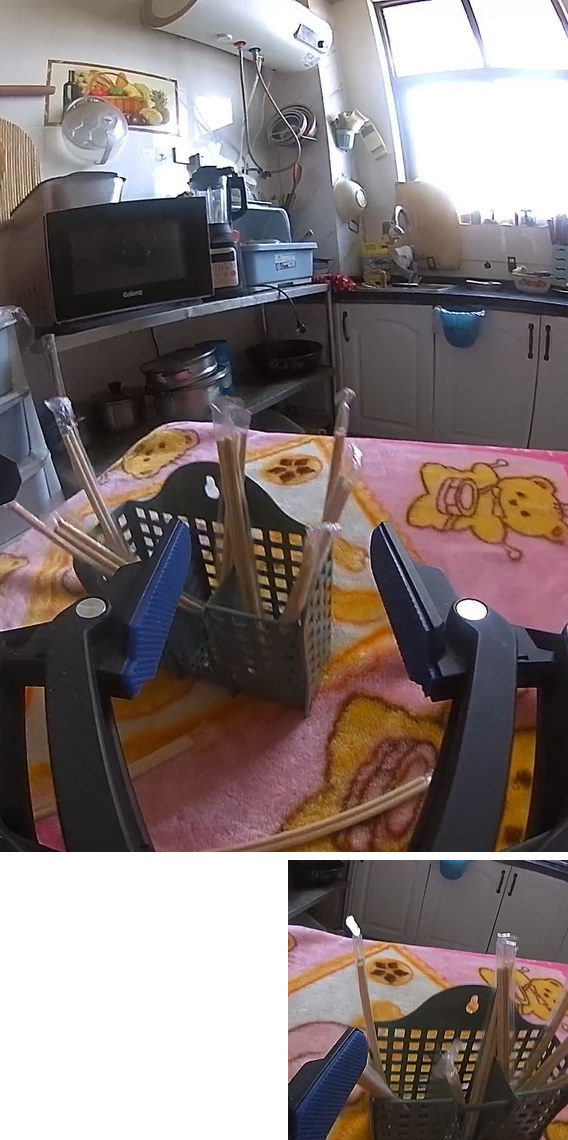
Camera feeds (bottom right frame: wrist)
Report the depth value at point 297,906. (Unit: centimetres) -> 106.8 centimetres.
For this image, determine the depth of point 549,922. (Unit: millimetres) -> 1489 millimetres.
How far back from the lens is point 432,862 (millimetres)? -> 1411 millimetres.
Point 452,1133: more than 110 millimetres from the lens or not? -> Yes.
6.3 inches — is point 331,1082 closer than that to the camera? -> Yes.
